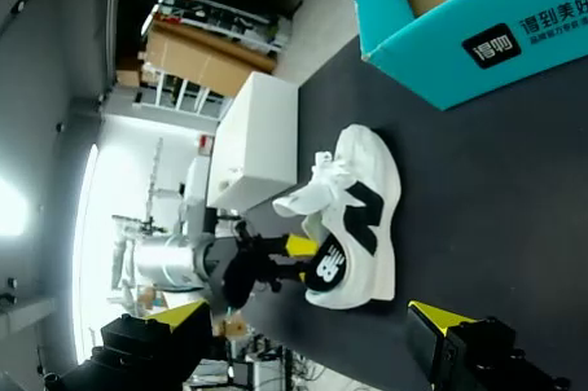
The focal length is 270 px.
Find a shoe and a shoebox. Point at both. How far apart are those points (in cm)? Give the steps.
Shoe: pixel (350, 198), depth ≈ 37.6 cm
Shoebox: pixel (468, 8), depth ≈ 16.3 cm
Difference in the image plane ≈ 18.4 cm
Depth difference = 37.6 − 16.3 = 21.3 cm
Total distance = √(difference in the image plane² + depth difference²) = √(18.4² + 21.3²) = 28.1 cm
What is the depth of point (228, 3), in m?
2.681
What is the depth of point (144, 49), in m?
3.312
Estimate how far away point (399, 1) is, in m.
0.359
